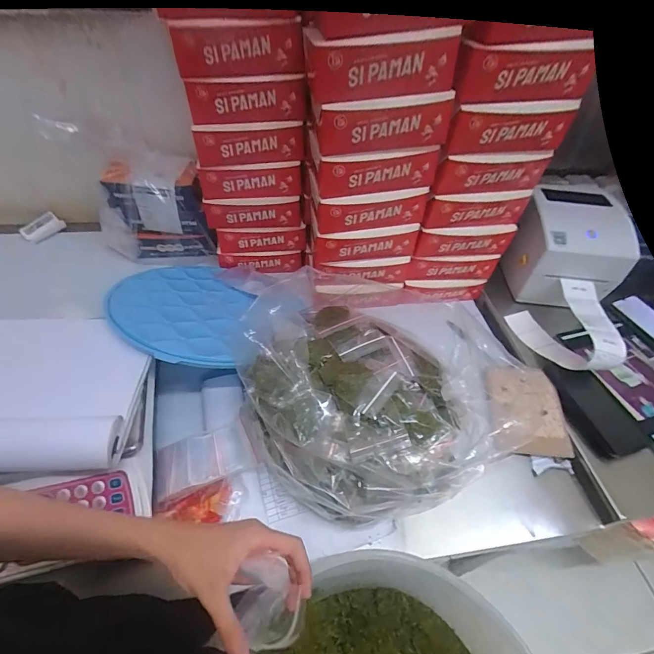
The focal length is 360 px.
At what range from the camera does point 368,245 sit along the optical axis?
63.0 centimetres

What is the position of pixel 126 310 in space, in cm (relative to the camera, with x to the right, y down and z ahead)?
(-31.2, -2.5, 56.4)

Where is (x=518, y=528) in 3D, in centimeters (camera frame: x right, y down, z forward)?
(26.3, 27.7, 49.7)

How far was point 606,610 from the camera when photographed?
44.93 inches

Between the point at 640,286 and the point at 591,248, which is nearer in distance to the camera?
the point at 591,248

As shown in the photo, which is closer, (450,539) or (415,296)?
(450,539)

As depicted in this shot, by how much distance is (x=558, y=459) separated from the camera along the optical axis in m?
0.56

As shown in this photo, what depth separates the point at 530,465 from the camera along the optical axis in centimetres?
55.1

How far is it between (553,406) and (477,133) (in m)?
0.44

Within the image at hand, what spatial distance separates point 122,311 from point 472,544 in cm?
60.4

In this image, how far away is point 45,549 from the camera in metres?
0.29

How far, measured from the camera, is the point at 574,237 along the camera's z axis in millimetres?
671

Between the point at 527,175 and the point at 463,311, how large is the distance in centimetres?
30.8

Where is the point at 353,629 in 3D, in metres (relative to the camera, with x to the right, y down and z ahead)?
(0.036, 0.416, 0.497)

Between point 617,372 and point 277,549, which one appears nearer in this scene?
point 277,549

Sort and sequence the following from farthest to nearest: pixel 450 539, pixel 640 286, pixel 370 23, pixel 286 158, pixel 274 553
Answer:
pixel 640 286 → pixel 286 158 → pixel 450 539 → pixel 370 23 → pixel 274 553

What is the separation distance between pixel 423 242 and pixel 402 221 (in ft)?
0.20

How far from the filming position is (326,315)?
55.0 centimetres

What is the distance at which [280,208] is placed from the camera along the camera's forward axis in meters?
0.68

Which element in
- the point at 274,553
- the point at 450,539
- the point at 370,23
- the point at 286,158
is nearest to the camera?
the point at 274,553

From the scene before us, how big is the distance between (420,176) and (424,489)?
0.45 meters

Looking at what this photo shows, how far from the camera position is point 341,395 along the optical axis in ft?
1.50

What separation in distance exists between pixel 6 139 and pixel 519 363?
107.0 centimetres
